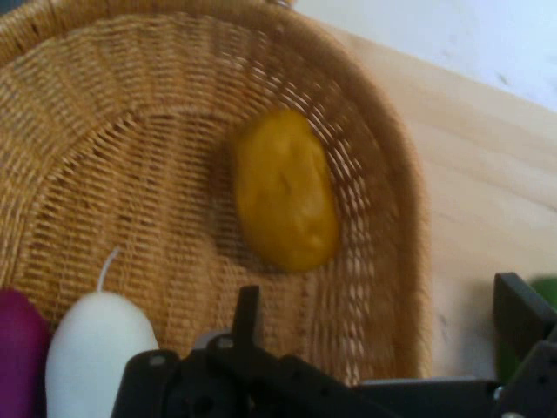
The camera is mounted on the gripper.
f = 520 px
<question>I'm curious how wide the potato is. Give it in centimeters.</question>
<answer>5.3 centimeters</answer>
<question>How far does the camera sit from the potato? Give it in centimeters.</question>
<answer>27.6 centimeters</answer>
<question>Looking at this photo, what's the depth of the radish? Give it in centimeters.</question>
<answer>24.7 centimeters</answer>
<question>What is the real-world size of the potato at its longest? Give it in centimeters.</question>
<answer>9.0 centimeters</answer>
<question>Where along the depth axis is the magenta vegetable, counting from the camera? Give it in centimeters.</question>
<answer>24.8 centimeters</answer>
